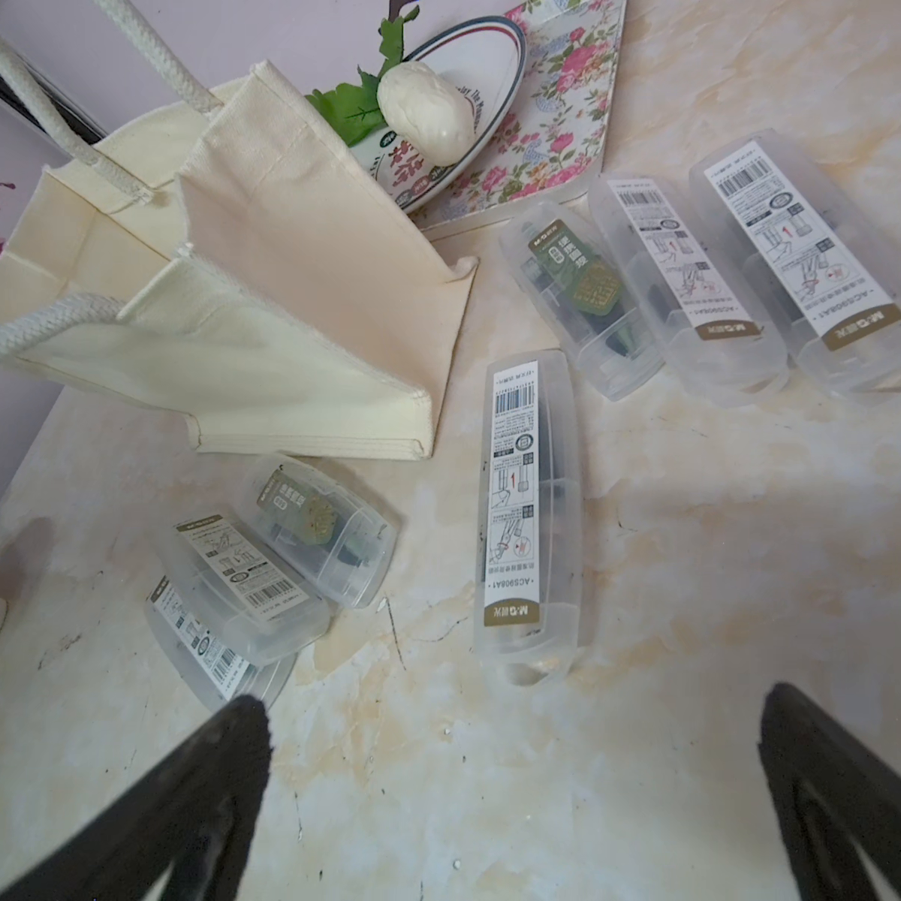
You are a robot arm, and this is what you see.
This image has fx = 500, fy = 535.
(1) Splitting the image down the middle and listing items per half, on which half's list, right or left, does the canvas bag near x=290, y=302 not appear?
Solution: Right.
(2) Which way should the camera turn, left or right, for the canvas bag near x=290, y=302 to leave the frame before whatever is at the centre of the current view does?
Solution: Right.
